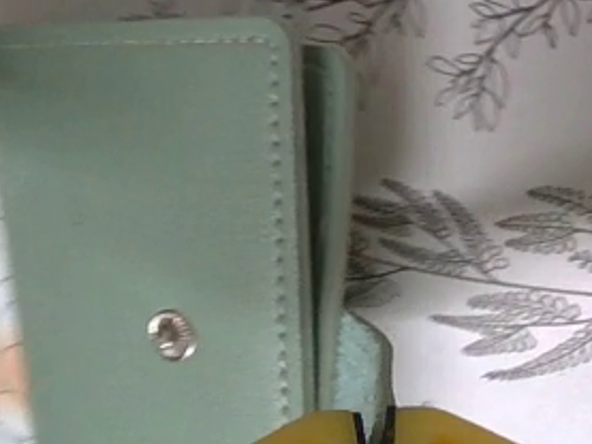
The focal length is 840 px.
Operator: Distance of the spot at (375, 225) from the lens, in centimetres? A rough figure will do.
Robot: The camera is 15 cm from the spot at (375, 225).
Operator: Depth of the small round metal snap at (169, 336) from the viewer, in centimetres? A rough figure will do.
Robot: Depth: 14 cm.
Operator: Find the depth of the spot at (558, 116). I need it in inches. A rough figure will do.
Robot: I'd estimate 5 in.
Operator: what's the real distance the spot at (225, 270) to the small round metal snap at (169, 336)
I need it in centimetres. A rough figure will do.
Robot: About 2 cm, straight-line.
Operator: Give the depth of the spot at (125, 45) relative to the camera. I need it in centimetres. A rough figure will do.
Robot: I'd estimate 13 cm.
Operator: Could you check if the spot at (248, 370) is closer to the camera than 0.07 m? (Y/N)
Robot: N.
